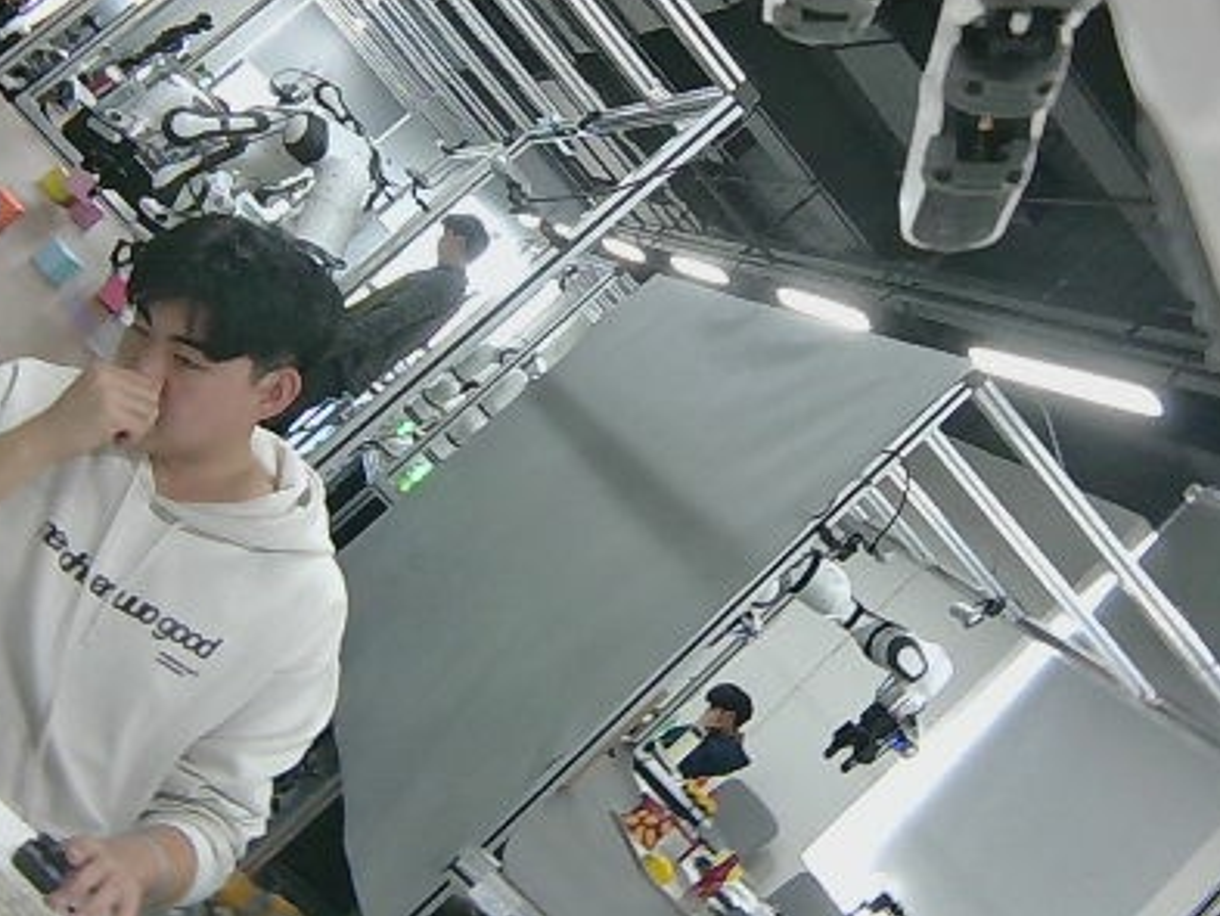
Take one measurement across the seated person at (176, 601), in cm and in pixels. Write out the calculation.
Real size ≈ 50.3 cm
Edges: (7, 364), (294, 766)
Apparent size = √((294 − 7)² + (766 − 364)²) = 494 px
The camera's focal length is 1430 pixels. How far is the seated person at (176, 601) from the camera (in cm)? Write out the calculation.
Distance from the camera = focal length × real size ÷ apparent size = 1430 × 50.3 ÷ 494 = 145.6 cm
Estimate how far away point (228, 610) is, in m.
1.407
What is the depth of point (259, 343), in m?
1.440
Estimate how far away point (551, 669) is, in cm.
270.9
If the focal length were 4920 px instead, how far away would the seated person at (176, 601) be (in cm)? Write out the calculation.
Distance from the camera = focal length × real size ÷ apparent size = 4920 × 50.3 ÷ 494 = 501.0 cm
